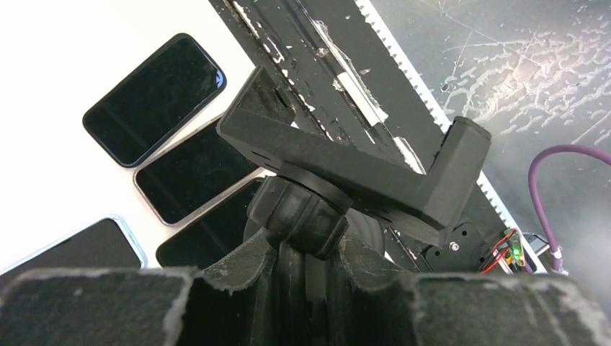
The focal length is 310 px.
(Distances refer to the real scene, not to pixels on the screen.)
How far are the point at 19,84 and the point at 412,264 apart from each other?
47.9 cm

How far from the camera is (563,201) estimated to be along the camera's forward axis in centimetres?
37.8

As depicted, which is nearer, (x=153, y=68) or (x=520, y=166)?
(x=153, y=68)

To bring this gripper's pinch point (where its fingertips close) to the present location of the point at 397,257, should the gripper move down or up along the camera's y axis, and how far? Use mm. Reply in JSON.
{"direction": "down", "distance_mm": 81}

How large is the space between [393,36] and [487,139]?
0.976 ft

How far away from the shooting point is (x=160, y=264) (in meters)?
0.346

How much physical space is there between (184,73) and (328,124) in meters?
0.165

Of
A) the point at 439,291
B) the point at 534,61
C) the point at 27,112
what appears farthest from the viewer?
the point at 534,61

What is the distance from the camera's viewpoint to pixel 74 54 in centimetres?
33.1

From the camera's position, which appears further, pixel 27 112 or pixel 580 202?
pixel 580 202

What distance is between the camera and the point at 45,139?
1.092 ft

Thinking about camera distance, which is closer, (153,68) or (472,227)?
(153,68)

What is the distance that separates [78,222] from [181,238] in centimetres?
11.5

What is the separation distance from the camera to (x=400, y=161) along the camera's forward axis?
36.2 centimetres

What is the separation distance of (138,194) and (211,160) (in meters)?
0.091

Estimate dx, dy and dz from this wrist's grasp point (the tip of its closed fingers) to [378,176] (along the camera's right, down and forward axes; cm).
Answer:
(2.2, -1.8, -5.6)

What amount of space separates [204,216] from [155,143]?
95mm

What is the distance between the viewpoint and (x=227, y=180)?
342 mm

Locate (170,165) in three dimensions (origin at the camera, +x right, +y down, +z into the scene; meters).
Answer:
(-0.152, -0.009, 0.337)

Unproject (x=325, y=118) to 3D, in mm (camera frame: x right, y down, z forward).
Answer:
(17, -63, 355)

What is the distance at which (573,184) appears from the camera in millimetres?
378

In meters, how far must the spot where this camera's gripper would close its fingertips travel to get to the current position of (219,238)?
0.224

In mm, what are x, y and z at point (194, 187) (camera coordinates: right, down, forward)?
(-126, 15, 340)

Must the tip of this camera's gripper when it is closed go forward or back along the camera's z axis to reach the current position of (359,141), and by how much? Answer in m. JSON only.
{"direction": "forward", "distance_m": 0.209}

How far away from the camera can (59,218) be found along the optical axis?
33.8 cm

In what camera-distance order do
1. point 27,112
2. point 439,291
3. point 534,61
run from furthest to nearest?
point 534,61
point 27,112
point 439,291

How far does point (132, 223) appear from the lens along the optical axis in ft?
1.130
